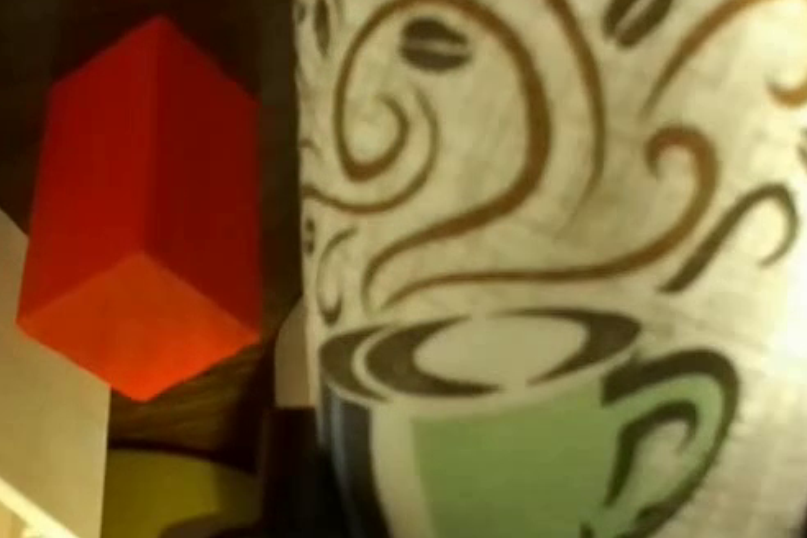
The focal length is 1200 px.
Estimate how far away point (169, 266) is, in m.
0.179
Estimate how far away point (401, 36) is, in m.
0.120
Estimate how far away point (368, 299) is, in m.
0.132
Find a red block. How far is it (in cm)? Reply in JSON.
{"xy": [143, 282], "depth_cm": 18.0}
